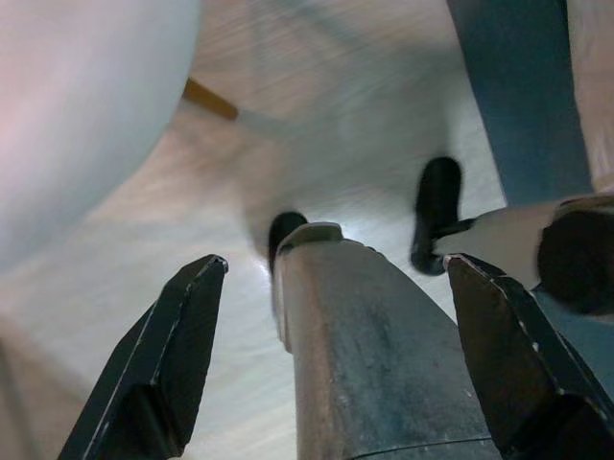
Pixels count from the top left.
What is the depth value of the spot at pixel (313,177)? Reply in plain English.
In camera coordinates, the spot at pixel (313,177) has a depth of 0.623m.
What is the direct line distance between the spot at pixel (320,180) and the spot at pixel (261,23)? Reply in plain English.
The straight-line distance between the spot at pixel (320,180) and the spot at pixel (261,23) is 0.249m.
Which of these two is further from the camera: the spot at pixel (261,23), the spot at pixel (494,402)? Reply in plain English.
Of the spot at pixel (261,23) and the spot at pixel (494,402), the more remote from the camera is the spot at pixel (261,23).
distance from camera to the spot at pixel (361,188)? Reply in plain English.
From where the picture was taken, the spot at pixel (361,188) is about 0.636m away.
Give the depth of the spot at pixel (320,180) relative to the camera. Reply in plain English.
The depth of the spot at pixel (320,180) is 0.625m.
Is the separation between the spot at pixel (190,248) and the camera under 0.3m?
Nope.
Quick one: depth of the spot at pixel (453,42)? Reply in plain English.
The distance from the camera to the spot at pixel (453,42) is 0.623m.
